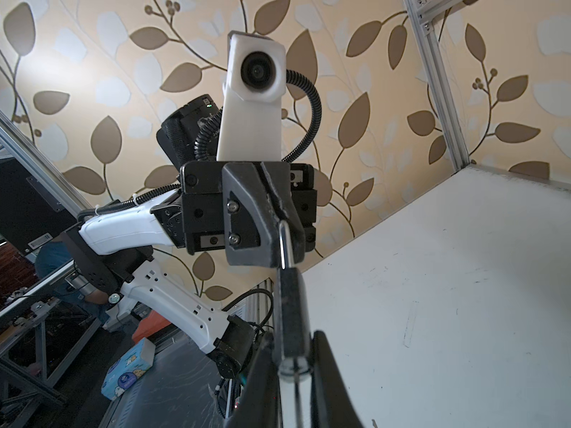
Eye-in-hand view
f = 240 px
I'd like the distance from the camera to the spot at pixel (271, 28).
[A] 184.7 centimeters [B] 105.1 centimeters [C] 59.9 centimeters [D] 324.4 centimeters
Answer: [C] 59.9 centimeters
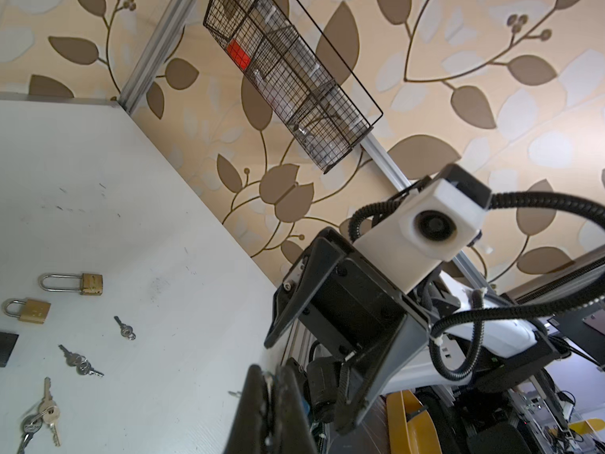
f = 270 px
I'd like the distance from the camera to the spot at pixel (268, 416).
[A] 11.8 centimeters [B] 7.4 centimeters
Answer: [B] 7.4 centimeters
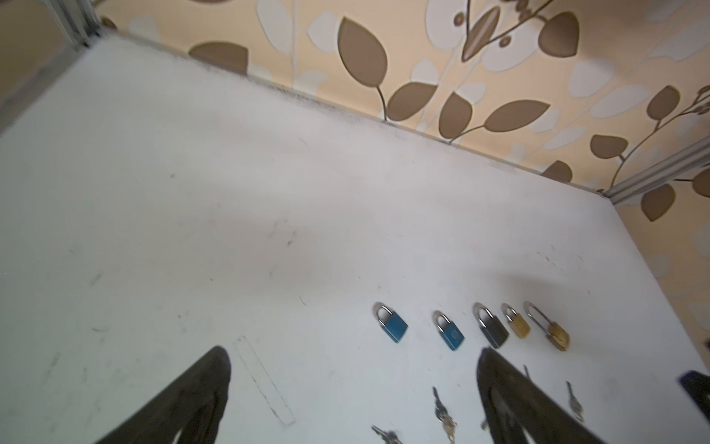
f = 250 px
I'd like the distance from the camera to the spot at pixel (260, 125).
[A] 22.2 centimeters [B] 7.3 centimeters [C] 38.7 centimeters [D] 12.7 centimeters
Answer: [C] 38.7 centimeters
